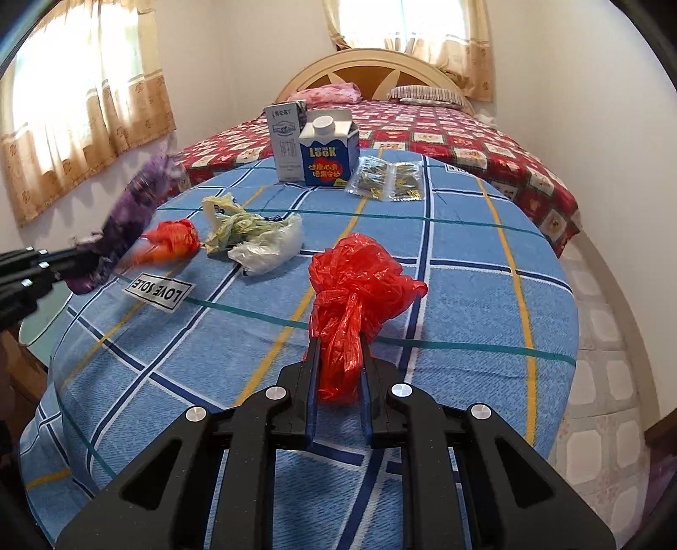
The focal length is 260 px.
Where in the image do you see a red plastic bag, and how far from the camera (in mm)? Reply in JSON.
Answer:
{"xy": [356, 279], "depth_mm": 120}

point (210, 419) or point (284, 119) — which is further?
point (284, 119)

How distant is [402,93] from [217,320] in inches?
86.69

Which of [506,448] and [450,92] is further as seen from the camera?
[450,92]

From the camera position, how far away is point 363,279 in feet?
0.392

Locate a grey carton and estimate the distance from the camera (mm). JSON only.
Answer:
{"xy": [286, 139], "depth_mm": 349}

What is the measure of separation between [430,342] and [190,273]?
0.728 feet

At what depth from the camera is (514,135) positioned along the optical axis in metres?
1.741

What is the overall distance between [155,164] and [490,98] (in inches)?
102.88

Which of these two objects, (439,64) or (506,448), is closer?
(506,448)

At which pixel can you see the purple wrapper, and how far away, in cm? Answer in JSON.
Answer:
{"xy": [127, 220], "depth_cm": 13.6}

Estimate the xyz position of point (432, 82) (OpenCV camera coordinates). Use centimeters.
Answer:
(85.7, -172.4, 170.8)

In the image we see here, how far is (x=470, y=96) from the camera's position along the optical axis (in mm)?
1671

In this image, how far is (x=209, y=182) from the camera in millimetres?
421

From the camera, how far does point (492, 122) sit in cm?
149.0

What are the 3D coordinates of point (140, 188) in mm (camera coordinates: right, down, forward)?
(-138, -63, 139)

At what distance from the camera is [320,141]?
323 mm

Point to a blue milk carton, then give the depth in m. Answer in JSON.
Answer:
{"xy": [328, 156], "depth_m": 0.335}

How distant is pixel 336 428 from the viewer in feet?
0.364

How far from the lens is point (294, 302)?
0.190m

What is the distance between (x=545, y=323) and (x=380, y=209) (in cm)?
20.7
